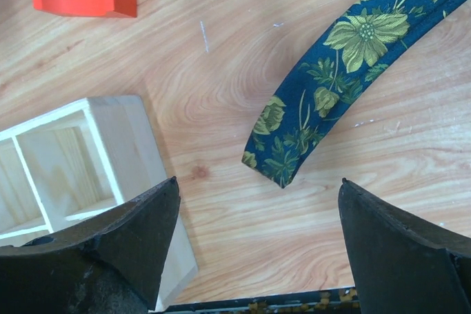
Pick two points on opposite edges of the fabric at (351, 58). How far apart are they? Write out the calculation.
Actual size ≈ 4.2 cm
Edge pixels: (325, 32), (373, 80)
Size in pixels = sqrt((373 - 325)^2 + (80 - 32)^2) = 68 px
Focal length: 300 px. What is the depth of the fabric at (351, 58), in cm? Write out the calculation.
Distance from the camera = focal length * actual size / size in pixels = 300 * 4.2 / 68 = 18.5 cm
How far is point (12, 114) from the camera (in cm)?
29.1
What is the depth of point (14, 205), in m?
0.27
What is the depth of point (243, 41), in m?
0.21
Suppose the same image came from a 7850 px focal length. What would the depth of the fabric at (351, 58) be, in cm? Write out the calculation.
Distance from the camera = focal length * actual size / size in pixels = 7850 * 4.2 / 68 = 484.9 cm
